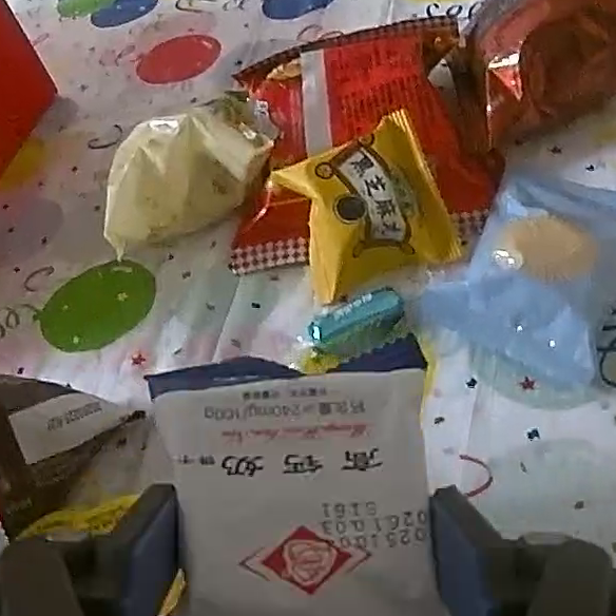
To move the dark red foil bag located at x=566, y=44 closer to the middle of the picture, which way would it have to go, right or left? left
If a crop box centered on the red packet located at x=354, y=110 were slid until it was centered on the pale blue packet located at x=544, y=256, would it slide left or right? right
